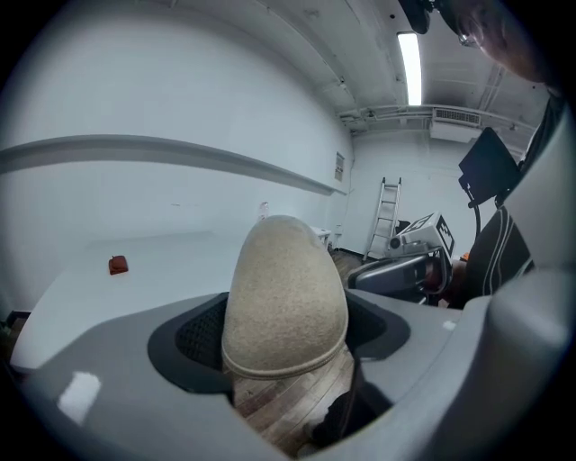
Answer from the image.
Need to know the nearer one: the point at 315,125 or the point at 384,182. The point at 315,125
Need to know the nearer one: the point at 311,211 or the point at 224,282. The point at 224,282
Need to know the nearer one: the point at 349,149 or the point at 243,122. The point at 243,122
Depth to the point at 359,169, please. Around 2.88 metres
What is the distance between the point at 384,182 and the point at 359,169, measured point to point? Around 0.68 metres
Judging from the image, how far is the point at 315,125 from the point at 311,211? Around 1.38 metres
